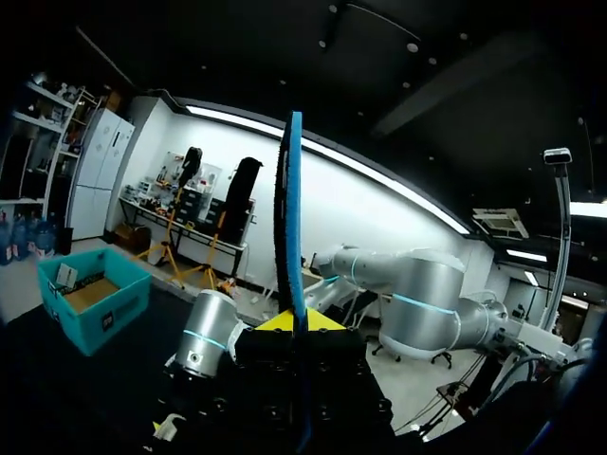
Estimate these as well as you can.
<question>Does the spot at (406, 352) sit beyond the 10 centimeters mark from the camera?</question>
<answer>yes</answer>
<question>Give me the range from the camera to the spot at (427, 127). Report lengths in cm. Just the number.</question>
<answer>226.9</answer>
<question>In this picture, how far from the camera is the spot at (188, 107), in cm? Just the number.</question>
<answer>238.3</answer>
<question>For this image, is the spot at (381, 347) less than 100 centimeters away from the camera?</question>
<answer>no</answer>
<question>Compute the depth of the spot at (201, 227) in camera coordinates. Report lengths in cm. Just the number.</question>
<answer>261.8</answer>
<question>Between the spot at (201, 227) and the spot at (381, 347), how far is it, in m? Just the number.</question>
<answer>3.161</answer>
